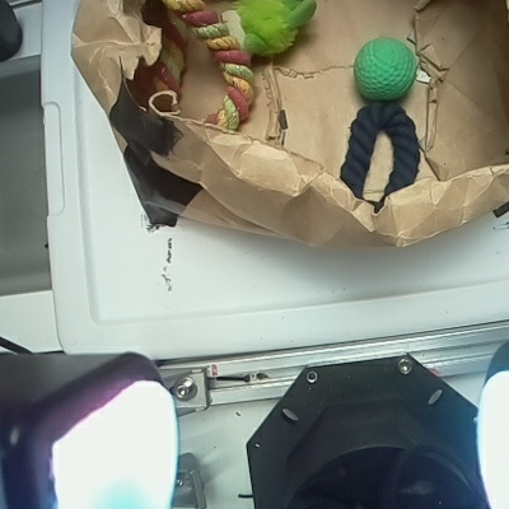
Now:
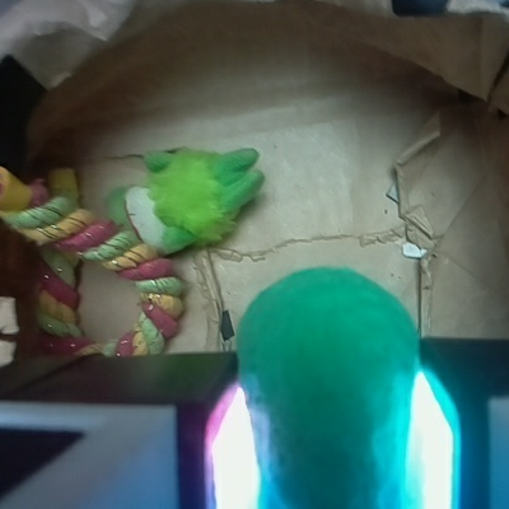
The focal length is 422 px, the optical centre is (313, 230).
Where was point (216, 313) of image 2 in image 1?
[277, 108]
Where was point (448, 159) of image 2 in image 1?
[456, 14]
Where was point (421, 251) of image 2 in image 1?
[431, 78]
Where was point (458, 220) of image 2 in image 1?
[461, 58]
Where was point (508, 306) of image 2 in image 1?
[497, 123]
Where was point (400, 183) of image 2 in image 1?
[417, 27]
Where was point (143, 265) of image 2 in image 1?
[232, 50]
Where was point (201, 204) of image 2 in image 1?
[272, 16]
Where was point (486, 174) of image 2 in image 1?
[485, 25]
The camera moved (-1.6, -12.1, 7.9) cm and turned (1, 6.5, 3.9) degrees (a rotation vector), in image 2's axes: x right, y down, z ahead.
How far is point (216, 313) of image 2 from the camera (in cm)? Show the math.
In image 1: (277, 108)
Lens distortion: small
Corrected for the turn = (277, 108) rotated by (-1, -6.5, -3.9) degrees = (220, 118)
Disparity in y = 118 − 313 = -195 px
Pixels from centre = 118 − 230 = -112 px
Depth = (focal length × move down − pixels from centre × move ahead) ÷ disparity = (422 × (-12.1) − (-112) × 7.9) ÷ (-195) = (-5106.2 − (-884.8)) ÷ (-195) = -4221.4 ÷ (-195) = 21.6 cm
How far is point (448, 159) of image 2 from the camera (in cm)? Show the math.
In image 1: (456, 14)
Lens distortion: too large to triangulate
Estimated depth ≈ 23.5 cm
